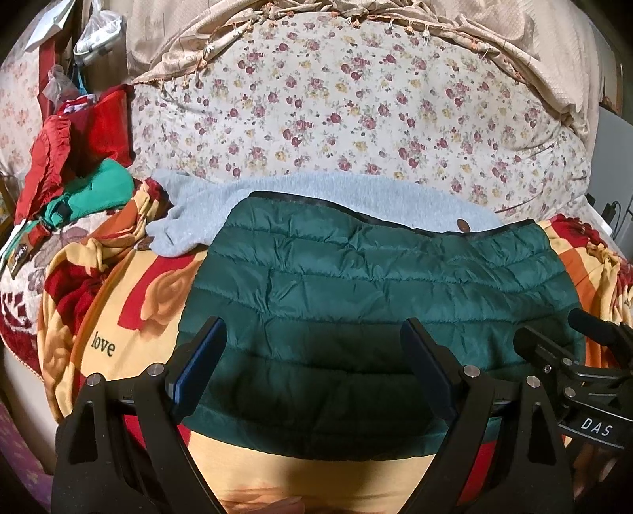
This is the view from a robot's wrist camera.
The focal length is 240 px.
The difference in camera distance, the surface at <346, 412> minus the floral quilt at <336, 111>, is -33.3 cm.
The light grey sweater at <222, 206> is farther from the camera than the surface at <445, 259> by 20.7 cm.
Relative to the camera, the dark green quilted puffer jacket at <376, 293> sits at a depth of 18.6 cm.
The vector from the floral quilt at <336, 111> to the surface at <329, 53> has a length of 16.1 cm.
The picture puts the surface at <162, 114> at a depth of 50.4 cm.
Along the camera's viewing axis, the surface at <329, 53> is 41.4 cm out.
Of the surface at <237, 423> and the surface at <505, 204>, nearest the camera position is the surface at <237, 423>.
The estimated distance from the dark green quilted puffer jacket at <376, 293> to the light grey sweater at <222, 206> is 35.7 cm.
